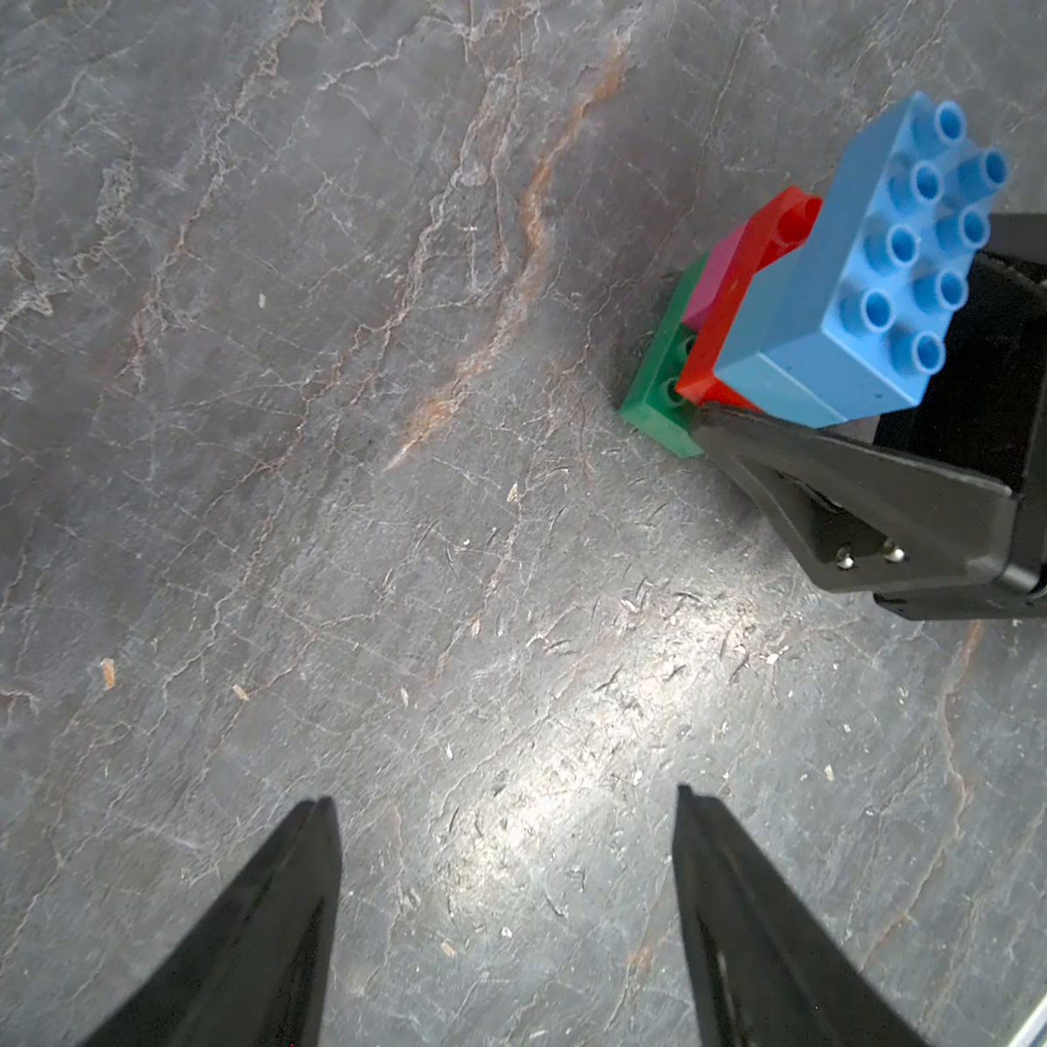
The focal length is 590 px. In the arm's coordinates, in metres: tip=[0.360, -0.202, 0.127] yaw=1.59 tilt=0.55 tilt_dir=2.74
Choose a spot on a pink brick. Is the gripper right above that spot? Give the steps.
Pink brick: pixel (718, 268)
Spot straight below the gripper: (419, 676)
Gap right in the image ≈ 0.093 m
Gap up in the image ≈ 0.126 m
Image right, in the arm's axes = (cos(yaw), sin(yaw)) = (cos(1.59), sin(1.59)) = (-0.019, 1.000)
Image up, in the arm's axes = (-sin(yaw), cos(yaw)) = (-1.000, -0.019)
Move = gap right × image right + gap up × image up = 0.093 × (-0.019, 1.000) + 0.126 × (-1.000, -0.019) = (-0.128, 0.091) m
Goal = tip + move = (0.360, -0.202) + (-0.128, 0.091) = (0.232, -0.111) m
Length of the move = √((-0.128)² + 0.091²) = 0.157 m
Lined up (within 0.02 m)? 0.157 ≥ 0.02, so no
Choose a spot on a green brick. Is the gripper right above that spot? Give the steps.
Green brick: pixel (653, 399)
Spot straight below the gripper: (419, 676)
Gap right in the image ≈ 0.079 m
Gap up in the image ≈ 0.090 m
Image right, in the arm's axes = (cos(yaw), sin(yaw)) = (cos(1.59), sin(1.59)) = (-0.019, 1.000)
Image up, in the arm's axes = (-sin(yaw), cos(yaw)) = (-1.000, -0.019)
Move = gap right × image right + gap up × image up = 0.079 × (-0.019, 1.000) + 0.090 × (-1.000, -0.019) = (-0.092, 0.077) m
Goal = tip + move = (0.360, -0.202) + (-0.092, 0.077) = (0.268, -0.125) m
Length of the move = √((-0.092)² + 0.077²) = 0.120 m
Lined up (within 0.02 m)? 0.120 ≥ 0.02, so no
